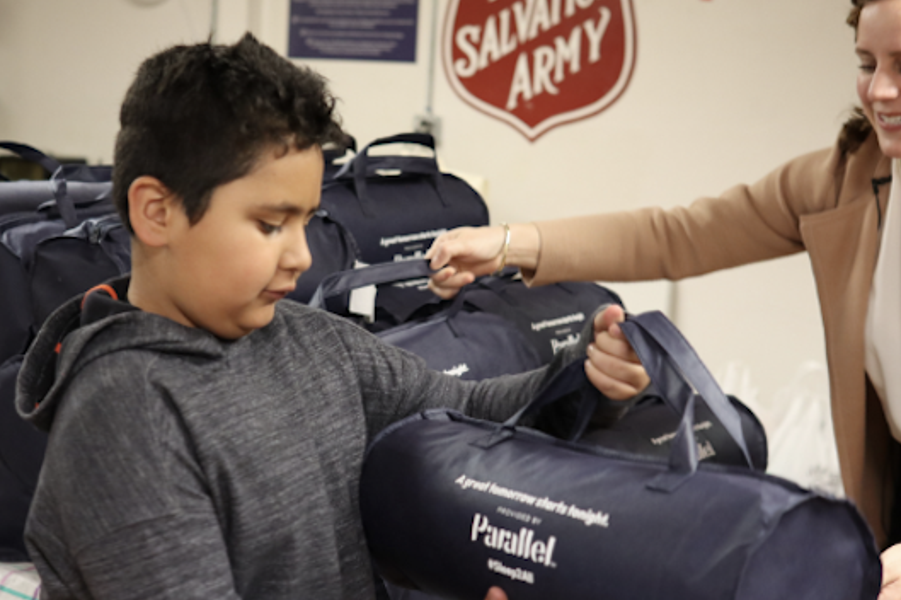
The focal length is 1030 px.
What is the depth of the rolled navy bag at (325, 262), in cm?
187.0
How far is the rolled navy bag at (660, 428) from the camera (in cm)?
139.9
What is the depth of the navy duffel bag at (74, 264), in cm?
164.5
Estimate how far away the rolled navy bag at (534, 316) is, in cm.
190.9
